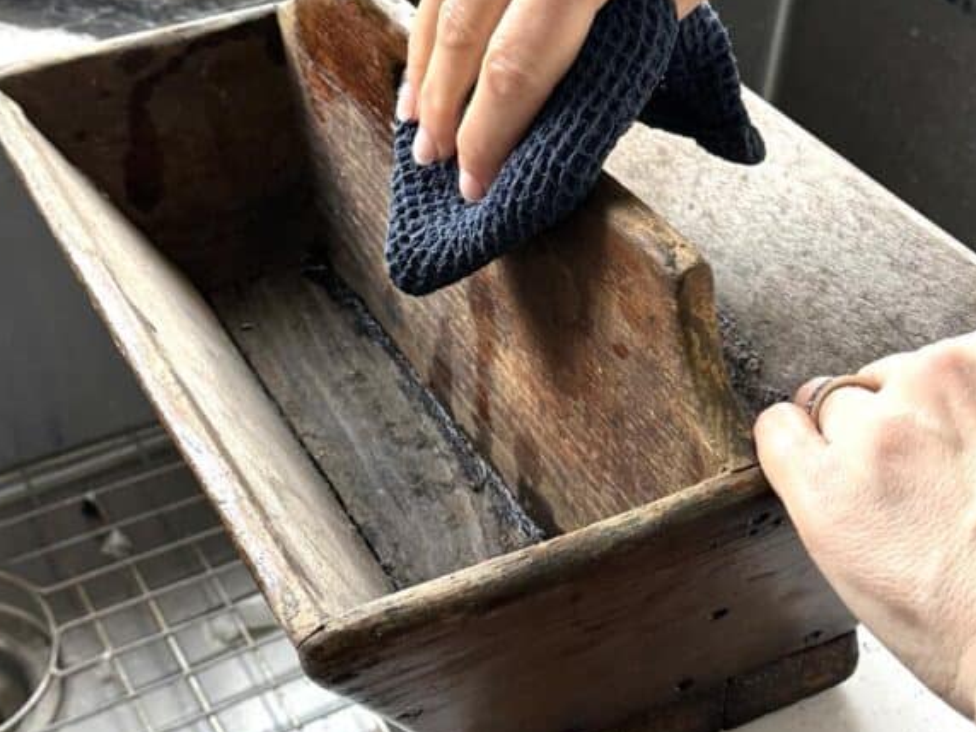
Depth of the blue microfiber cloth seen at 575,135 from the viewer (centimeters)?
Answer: The camera is 87.3 centimeters from the blue microfiber cloth seen at 575,135.
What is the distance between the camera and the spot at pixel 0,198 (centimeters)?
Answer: Approximately 115.7 centimeters.
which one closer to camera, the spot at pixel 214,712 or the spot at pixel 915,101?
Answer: The spot at pixel 214,712 is in front.
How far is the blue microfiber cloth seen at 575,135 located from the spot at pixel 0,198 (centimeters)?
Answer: That's roughly 37.8 centimeters.
